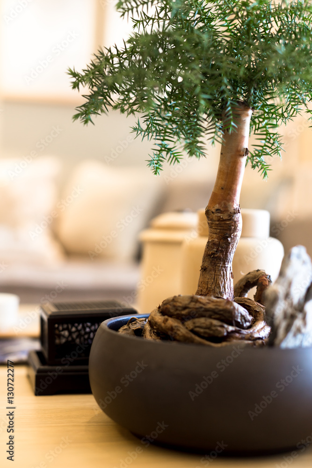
- Estimate the distance between the camera and pixel <149, 376>.
- Approx. 0.698 m.
- Estimate the distance between the camera and the gnarled root at <209, 318>.
- Approx. 0.727 m.
- Estimate the distance between the camera and the white pillow at <106, 209>.
- Approx. 2.664 m.
- Estimate the distance between the camera and the black lacquer box at <68, 344>.
- Approx. 0.957 m.
- Estimate the distance between the camera and pixel <176, 328>.
- Approx. 0.725 m.
- Estimate the distance between the camera and pixel <53, 154>.
- Approx. 3.164 m.
